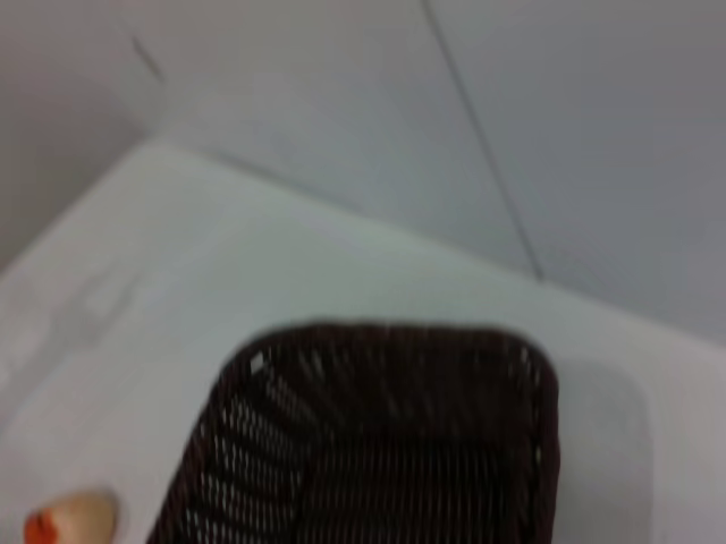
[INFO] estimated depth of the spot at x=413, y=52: 348 millimeters
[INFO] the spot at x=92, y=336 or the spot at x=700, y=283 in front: The spot at x=700, y=283
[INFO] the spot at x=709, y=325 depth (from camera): 389 millimeters
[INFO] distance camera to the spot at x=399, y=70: 370 millimeters
